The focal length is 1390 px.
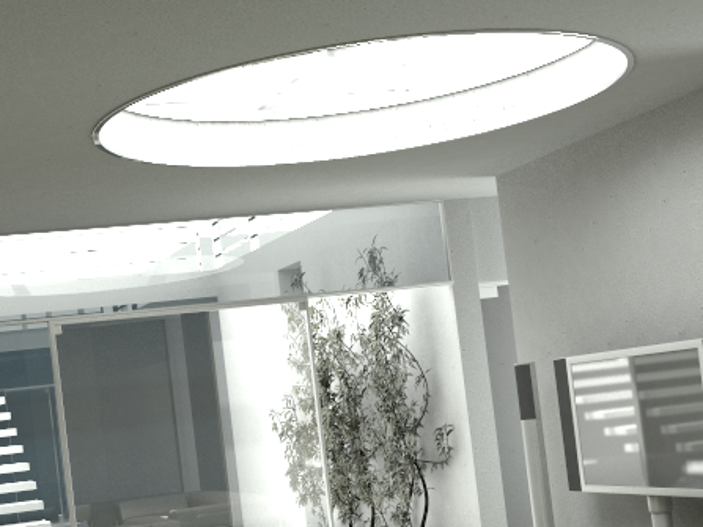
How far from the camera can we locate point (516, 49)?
7.06m

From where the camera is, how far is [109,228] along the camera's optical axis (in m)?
9.20

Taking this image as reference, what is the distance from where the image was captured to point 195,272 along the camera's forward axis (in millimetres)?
9371

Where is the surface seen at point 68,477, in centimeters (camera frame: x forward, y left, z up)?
(883, 182, -138)

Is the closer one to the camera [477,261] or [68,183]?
[68,183]

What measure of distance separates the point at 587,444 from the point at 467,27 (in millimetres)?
3363

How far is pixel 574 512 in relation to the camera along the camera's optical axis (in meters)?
8.65

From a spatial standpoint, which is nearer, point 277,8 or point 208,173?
point 277,8

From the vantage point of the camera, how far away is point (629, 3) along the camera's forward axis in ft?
17.7

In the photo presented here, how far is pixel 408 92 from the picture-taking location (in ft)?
25.2

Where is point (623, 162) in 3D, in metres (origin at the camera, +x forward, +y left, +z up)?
(7.92, -1.47, 0.54)

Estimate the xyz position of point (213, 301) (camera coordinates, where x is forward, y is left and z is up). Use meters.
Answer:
(9.39, 0.93, -0.25)

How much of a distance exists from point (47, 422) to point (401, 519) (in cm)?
328

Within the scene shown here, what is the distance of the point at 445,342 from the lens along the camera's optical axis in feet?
33.4

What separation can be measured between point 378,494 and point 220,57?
6066mm

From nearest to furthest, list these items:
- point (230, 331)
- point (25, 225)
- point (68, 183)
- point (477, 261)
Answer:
point (68, 183) → point (25, 225) → point (230, 331) → point (477, 261)

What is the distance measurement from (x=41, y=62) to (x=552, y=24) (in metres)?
1.95

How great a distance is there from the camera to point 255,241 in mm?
9554

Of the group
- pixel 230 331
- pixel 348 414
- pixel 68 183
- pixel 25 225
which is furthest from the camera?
pixel 348 414

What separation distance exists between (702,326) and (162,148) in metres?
2.90

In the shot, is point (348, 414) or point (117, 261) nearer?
point (117, 261)

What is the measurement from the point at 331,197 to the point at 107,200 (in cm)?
168

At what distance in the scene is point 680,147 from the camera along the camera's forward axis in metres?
7.43
